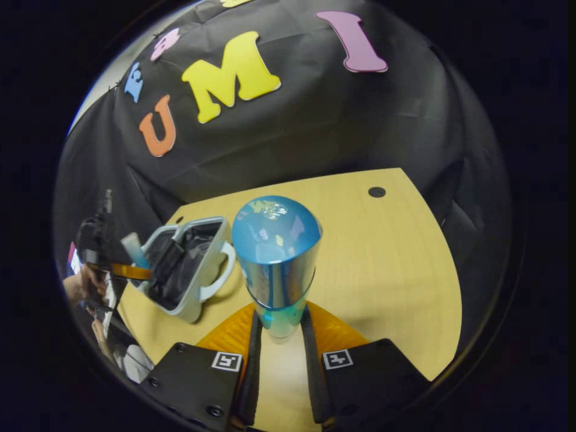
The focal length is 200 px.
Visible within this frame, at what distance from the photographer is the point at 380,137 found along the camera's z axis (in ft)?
1.74

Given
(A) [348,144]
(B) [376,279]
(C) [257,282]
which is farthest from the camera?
(A) [348,144]

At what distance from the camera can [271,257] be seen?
0.216 feet

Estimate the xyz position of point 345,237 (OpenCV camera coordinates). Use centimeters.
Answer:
(13.4, 5.7, 42.2)

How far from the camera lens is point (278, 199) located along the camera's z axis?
8.2cm

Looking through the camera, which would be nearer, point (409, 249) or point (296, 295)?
point (296, 295)

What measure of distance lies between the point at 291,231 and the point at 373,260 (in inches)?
13.49

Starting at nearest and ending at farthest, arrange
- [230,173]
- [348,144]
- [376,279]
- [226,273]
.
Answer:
1. [376,279]
2. [226,273]
3. [348,144]
4. [230,173]

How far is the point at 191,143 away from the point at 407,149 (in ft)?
2.77

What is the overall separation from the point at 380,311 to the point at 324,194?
421 mm

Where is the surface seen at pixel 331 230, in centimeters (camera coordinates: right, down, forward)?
(10.7, 3.9, 45.7)

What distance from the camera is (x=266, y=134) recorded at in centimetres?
59.2

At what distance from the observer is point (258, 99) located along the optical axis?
0.50 meters

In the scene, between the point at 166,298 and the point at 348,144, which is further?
the point at 348,144

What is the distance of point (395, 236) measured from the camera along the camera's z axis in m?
0.38

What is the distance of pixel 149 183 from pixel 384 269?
1.20 meters

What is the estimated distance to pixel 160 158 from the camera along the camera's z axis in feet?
2.50

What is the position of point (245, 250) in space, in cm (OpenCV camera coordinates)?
(-1.6, 1.5, 7.0)

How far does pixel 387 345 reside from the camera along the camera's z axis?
0.06m

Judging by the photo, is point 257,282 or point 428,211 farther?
point 428,211

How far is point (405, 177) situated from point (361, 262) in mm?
397

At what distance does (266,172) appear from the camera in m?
0.71

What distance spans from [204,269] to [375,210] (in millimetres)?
449
